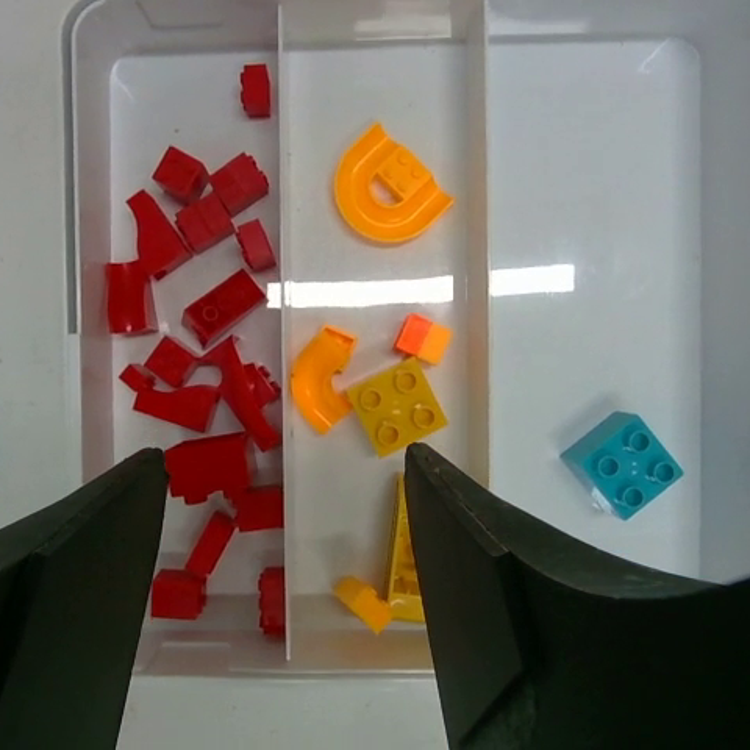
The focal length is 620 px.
Query: Is the single cyan brick at (621,464) too wide relative to a 0.08 metres gripper opening? True or false?
Result: false
Query: Which direction, right or left, gets the single cyan brick at (621,464) over to the white tray at (741,313)?
Result: right
